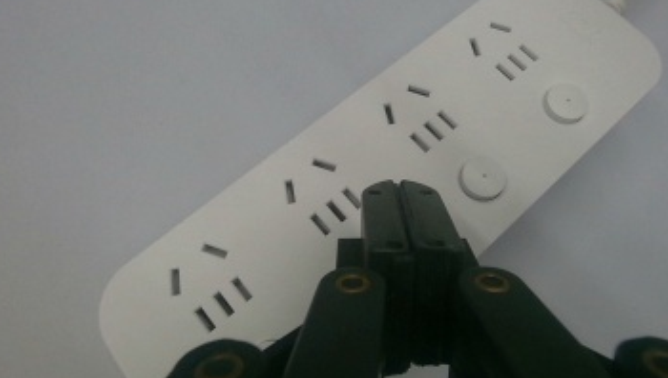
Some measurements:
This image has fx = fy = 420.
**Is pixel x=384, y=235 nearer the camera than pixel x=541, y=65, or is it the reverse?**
pixel x=384, y=235

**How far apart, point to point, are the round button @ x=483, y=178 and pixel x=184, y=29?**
roughly 15 centimetres

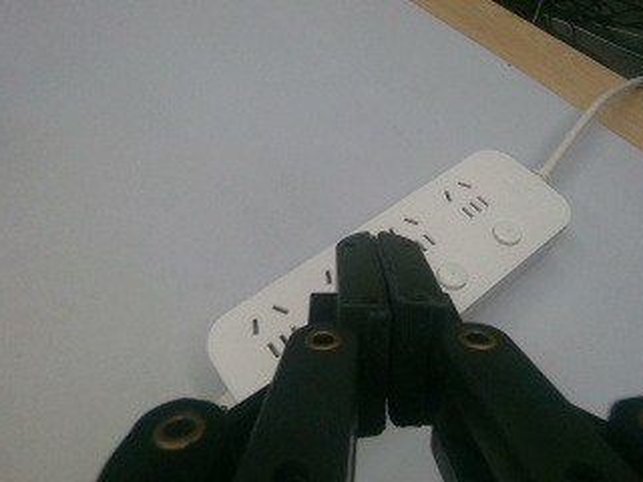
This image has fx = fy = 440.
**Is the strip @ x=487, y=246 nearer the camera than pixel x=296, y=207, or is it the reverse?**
the strip @ x=487, y=246

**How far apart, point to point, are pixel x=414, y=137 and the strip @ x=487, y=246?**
roughly 12 centimetres

